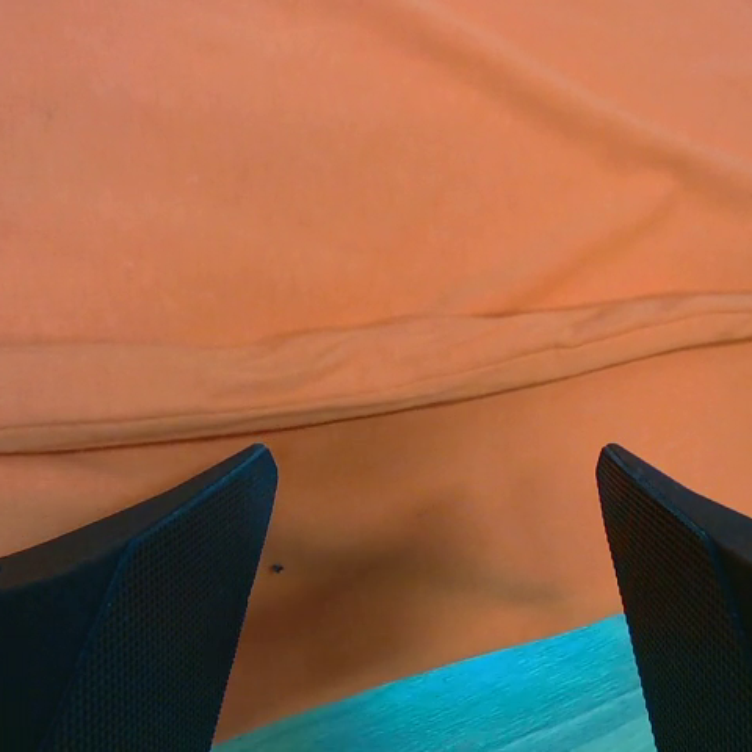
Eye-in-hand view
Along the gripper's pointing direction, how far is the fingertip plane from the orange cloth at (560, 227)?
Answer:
102 millimeters
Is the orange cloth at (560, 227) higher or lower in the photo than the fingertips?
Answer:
higher
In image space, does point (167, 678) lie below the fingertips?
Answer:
yes
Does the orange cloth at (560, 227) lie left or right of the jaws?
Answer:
right
